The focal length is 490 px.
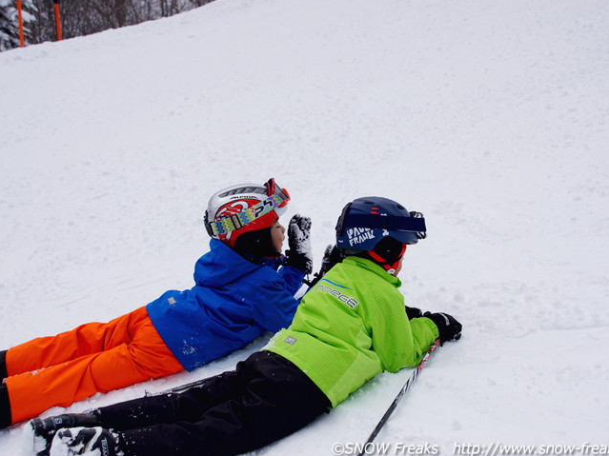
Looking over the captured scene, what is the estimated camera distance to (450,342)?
3.32 metres

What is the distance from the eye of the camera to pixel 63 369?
10.5 ft

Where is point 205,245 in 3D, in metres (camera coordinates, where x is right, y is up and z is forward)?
(-1.23, -0.21, 6.16)

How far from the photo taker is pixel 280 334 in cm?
295

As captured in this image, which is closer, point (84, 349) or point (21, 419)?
point (21, 419)

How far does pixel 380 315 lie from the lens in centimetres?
293

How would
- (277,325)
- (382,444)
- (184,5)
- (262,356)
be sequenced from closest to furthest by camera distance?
(382,444) < (262,356) < (277,325) < (184,5)

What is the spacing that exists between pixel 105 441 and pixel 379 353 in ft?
5.02

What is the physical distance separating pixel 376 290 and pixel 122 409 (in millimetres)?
1577

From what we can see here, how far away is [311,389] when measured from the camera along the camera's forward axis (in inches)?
103

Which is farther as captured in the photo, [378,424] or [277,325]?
[277,325]

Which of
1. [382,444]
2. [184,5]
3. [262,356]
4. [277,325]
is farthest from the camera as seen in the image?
[184,5]

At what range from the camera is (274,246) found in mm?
3822

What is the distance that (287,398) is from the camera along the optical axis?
8.46 feet

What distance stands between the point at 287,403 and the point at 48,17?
36213mm

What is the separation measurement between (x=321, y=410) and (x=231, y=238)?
151cm

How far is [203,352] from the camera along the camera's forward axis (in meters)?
3.47

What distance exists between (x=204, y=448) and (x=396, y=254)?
160cm

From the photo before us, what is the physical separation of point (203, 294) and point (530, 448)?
2292mm

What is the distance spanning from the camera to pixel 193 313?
11.4 feet

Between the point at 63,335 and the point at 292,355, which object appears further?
the point at 63,335

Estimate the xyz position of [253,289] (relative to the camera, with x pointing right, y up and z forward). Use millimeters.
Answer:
(-358, -441, 3527)

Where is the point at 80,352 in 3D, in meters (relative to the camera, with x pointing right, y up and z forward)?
(-1.58, -0.88, 3.54)
